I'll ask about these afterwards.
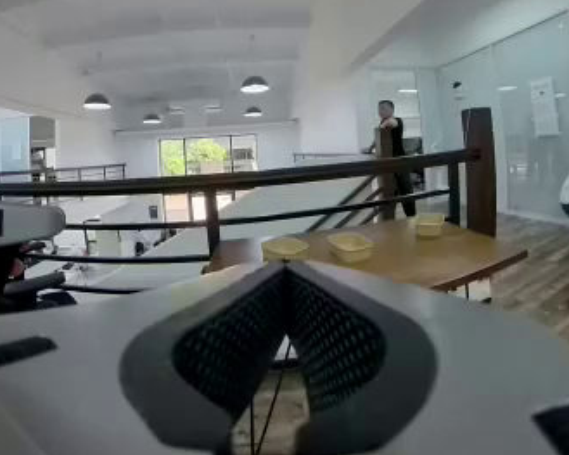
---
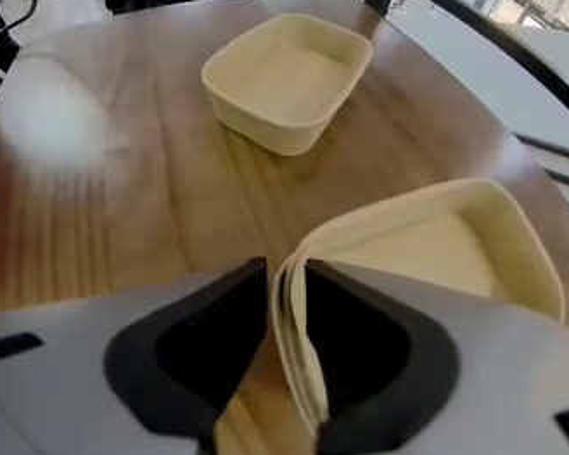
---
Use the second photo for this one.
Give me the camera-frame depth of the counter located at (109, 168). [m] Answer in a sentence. Relative to the camera, the counter located at (109, 168) sits at a depth of 0.18 meters.
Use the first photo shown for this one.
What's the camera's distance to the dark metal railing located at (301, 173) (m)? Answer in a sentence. The dark metal railing located at (301, 173) lies at roughly 1.24 meters from the camera.
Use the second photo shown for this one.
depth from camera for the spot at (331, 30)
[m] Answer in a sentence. The estimated depth of the spot at (331, 30) from the camera is 0.23 meters.
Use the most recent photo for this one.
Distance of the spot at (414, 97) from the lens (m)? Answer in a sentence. From the lens, the spot at (414, 97) is about 0.26 meters away.
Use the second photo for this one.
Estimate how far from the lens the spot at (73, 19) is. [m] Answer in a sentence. By my estimate, the spot at (73, 19) is 1.35 meters from the camera.
